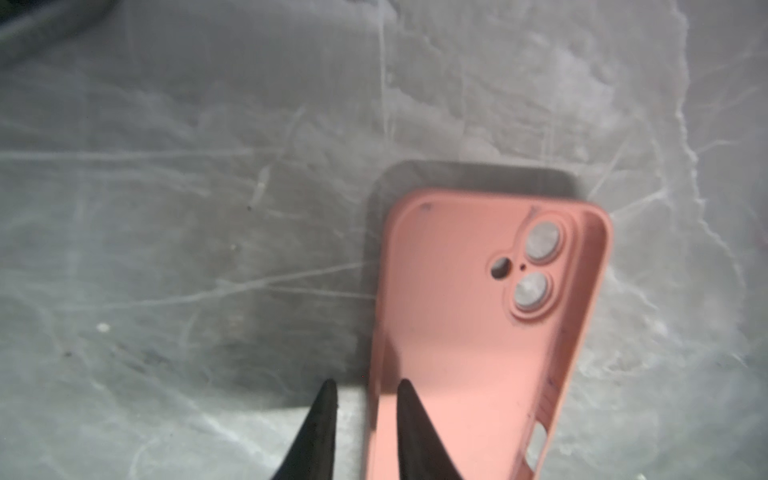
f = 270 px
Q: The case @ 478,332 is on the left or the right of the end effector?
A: right
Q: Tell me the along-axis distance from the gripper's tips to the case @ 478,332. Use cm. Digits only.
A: 1.2
